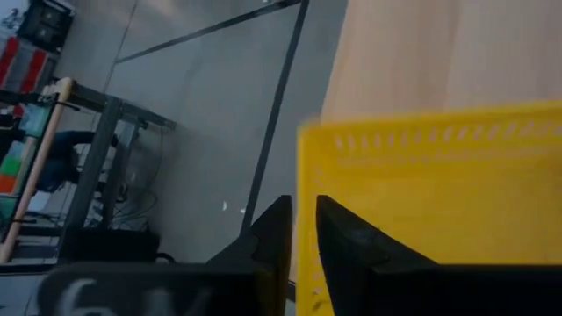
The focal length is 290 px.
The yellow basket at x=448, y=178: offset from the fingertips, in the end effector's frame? Right by 10.6 centimetres, down by 2.5 centimetres, forward by 8.6 centimetres
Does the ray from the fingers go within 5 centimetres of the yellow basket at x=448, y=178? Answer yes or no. No
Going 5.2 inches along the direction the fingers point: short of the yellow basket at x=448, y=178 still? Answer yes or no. No
